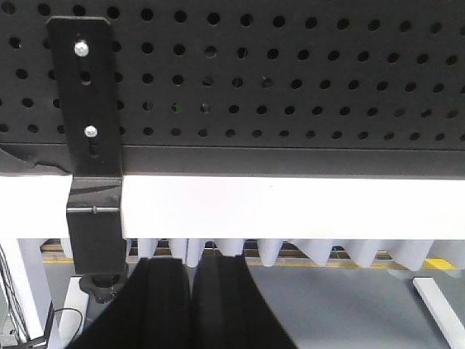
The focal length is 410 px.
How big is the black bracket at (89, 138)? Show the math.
True size ≈ 15.0 cm
Edge pixels: (78, 17), (103, 274)
Size in pixels = √((103 − 78)² + (274 − 17)²) = 258 px
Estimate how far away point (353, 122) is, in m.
0.245
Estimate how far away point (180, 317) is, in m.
0.082
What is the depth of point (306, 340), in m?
1.129
